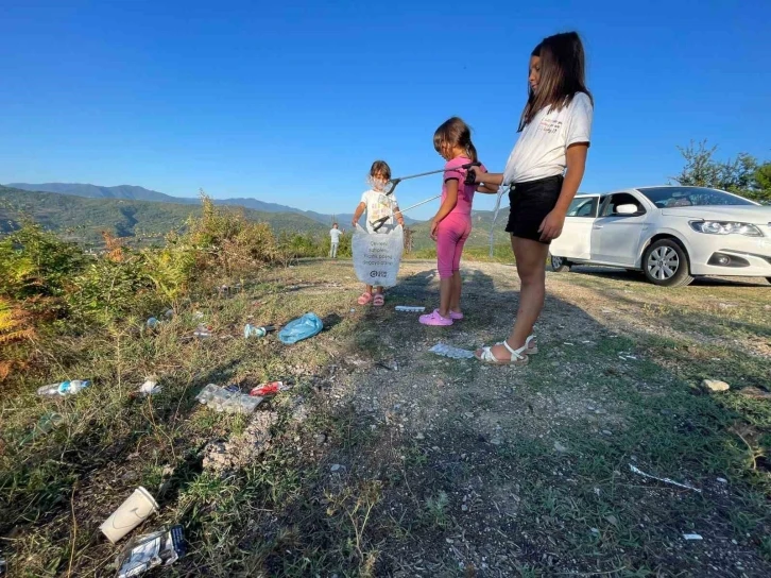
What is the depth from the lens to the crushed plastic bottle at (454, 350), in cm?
259.0
